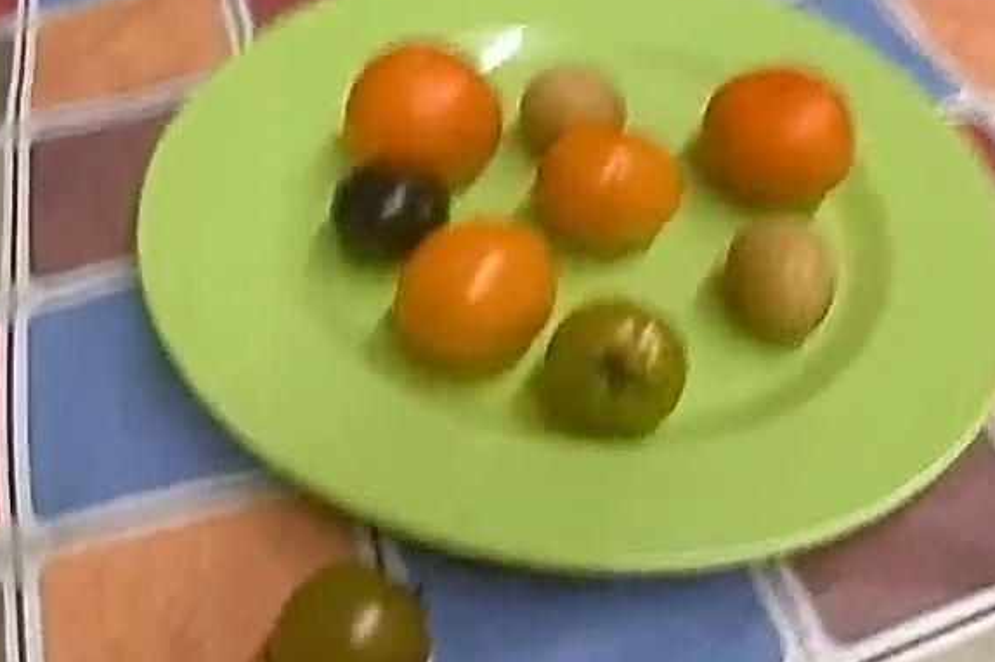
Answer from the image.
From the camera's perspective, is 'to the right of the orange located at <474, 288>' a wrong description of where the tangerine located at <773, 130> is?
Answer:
no
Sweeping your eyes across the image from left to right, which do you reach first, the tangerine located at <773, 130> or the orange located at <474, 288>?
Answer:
the orange
